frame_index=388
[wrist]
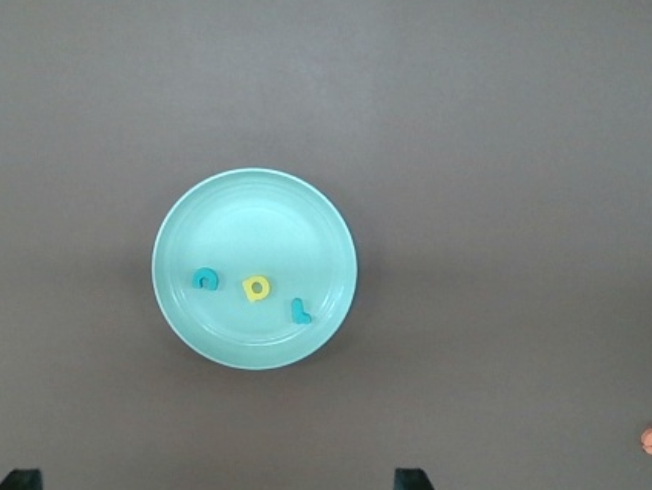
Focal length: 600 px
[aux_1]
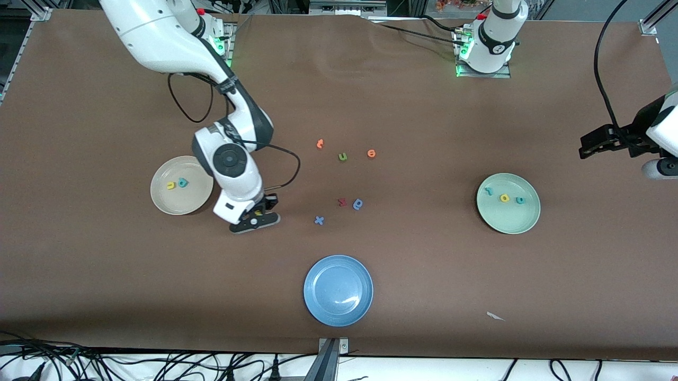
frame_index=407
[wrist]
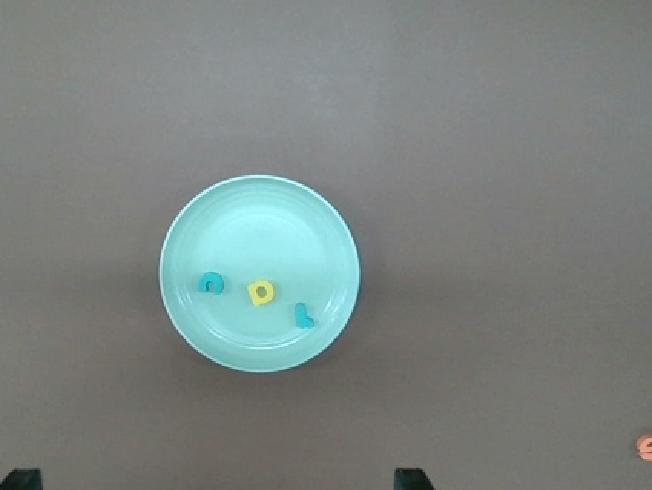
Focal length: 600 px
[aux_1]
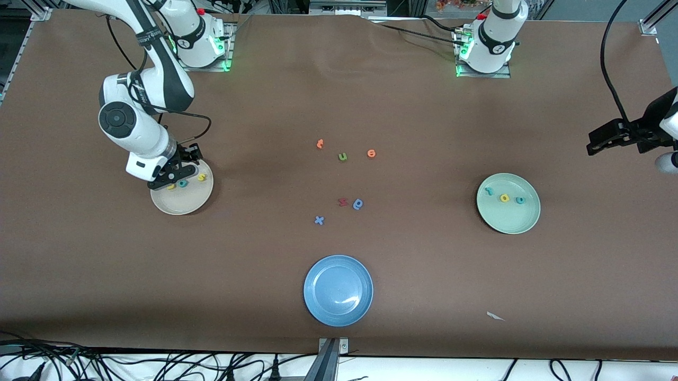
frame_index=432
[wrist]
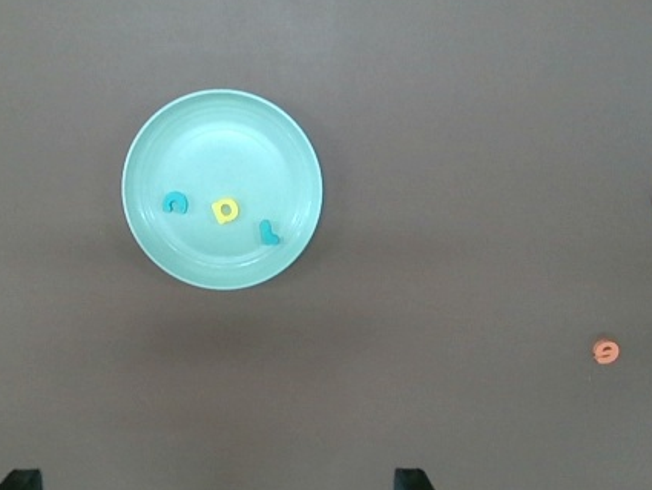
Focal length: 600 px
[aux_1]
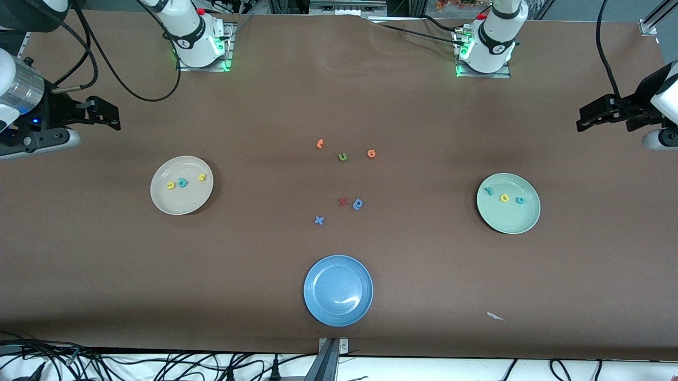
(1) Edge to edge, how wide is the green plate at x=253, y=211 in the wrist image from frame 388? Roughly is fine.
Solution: It's about 197 mm across.
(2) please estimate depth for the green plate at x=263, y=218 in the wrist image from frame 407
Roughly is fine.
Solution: About 597 mm from the camera.
